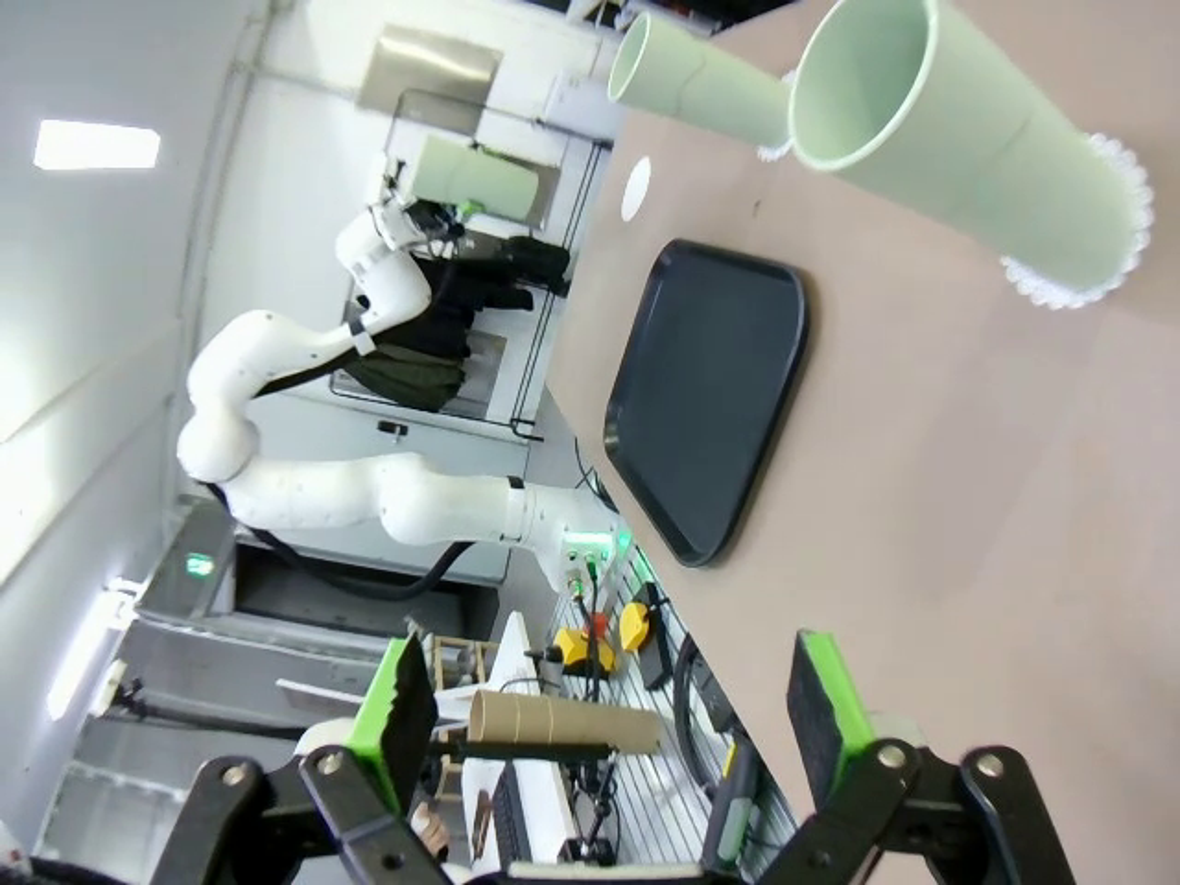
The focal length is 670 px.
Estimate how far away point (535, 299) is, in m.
4.318
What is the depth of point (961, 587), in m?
0.305
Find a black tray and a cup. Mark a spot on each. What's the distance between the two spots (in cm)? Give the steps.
Black tray: pixel (710, 367), depth ~ 60.8 cm
Cup: pixel (911, 109), depth ~ 17.3 cm
Gap in the image plane ~ 2.4 cm
Depth gap = 60.8 - 17.3 = 43.5 cm
Total distance = sqrt(gap in the image plane**2 + depth gap**2) = sqrt(2.4**2 + 43.5**2) = 43.6 cm
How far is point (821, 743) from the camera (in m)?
0.110
